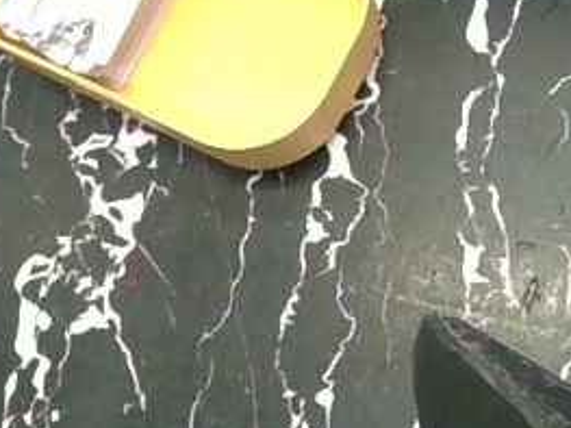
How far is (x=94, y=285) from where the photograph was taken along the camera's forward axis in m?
0.42

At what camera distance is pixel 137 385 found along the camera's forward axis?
1.336ft

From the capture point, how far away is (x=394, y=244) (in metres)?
0.39

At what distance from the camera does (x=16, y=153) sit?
448 mm

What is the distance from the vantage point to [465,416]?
124 mm

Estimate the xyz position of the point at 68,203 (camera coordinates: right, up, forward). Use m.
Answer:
(-0.103, 0.005, 0.435)

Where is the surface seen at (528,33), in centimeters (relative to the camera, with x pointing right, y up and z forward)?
(9.8, 7.4, 39.7)

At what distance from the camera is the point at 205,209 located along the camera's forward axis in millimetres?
416

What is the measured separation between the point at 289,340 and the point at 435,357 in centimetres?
25.9

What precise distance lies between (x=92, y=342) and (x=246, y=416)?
7.9 centimetres

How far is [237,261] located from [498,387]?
0.981 feet

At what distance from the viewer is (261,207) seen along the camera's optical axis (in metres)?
0.41

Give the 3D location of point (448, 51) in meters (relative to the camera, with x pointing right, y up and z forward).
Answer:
(0.067, 0.068, 0.404)

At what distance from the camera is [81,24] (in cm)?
41.7

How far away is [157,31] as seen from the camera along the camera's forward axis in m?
0.43
